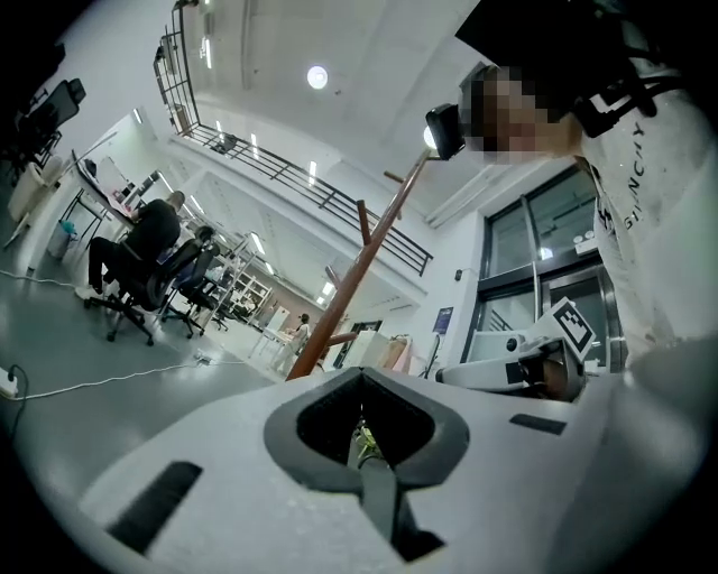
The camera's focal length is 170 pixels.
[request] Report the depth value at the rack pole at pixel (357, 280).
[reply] 0.33m.
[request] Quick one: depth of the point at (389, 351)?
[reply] 2.25m.
